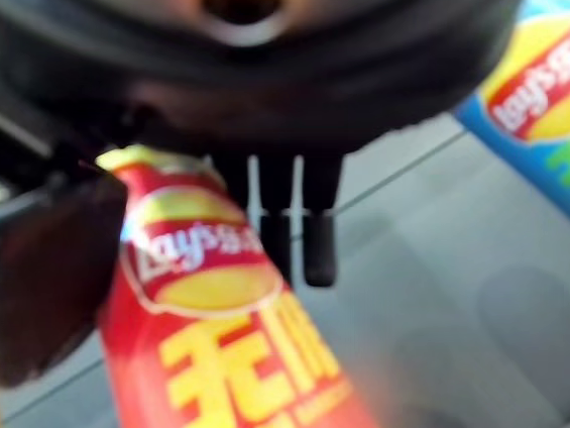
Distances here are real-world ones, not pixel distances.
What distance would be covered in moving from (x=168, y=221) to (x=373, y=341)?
204 millimetres

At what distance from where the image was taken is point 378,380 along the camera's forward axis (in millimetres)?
218

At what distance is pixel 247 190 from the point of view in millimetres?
125

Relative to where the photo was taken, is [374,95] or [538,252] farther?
[538,252]

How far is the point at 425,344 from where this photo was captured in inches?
8.78

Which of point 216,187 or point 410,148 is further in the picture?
point 410,148

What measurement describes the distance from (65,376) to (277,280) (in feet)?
0.98

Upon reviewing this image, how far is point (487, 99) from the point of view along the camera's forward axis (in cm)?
14.1

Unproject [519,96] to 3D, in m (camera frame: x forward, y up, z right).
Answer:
(0.132, 0.049, 0.097)

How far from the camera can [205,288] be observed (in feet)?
0.22

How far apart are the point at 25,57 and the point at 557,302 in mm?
301

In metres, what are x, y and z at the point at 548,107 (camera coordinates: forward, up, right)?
(0.126, 0.042, 0.104)

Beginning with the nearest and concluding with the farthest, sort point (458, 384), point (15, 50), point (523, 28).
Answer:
point (15, 50) → point (523, 28) → point (458, 384)

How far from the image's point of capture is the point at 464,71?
0.06 m

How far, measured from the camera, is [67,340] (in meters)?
0.07

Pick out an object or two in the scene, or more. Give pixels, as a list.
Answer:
- red can (224, 357)

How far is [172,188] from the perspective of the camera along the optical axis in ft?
0.27
